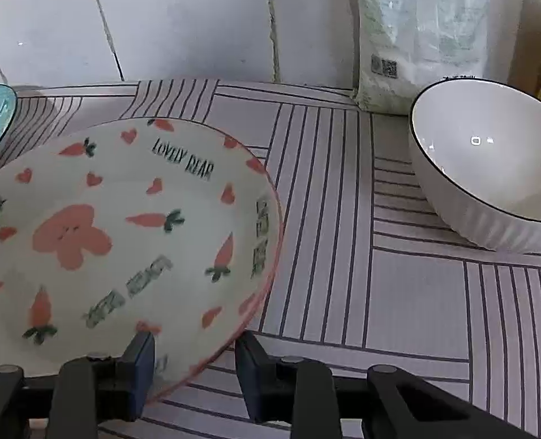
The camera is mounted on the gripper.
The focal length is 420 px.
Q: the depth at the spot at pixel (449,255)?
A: 228 mm
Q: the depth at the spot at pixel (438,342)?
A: 193 mm
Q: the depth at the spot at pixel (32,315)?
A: 187 mm
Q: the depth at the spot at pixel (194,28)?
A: 334 mm
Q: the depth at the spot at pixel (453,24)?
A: 245 mm
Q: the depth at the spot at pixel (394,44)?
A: 262 mm
